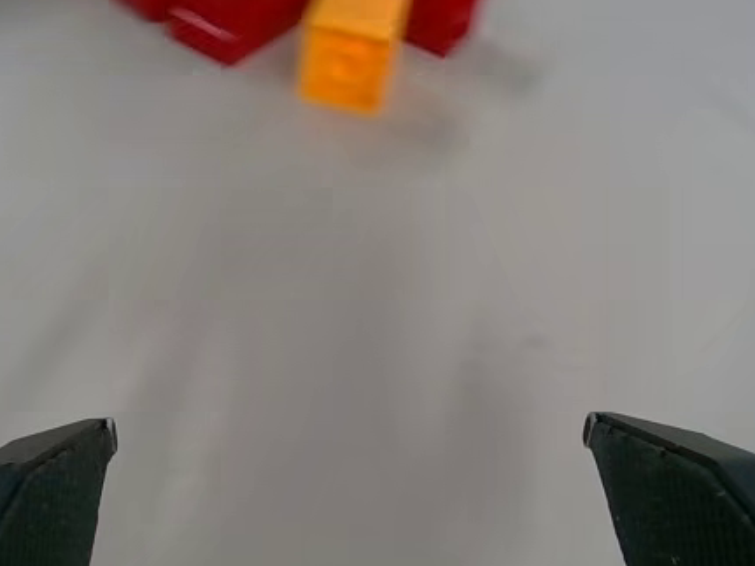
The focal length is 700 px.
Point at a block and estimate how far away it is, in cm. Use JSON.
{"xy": [358, 16], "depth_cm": 23.7}
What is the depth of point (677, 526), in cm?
8.0
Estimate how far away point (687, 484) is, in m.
0.078
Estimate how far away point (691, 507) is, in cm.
7.7
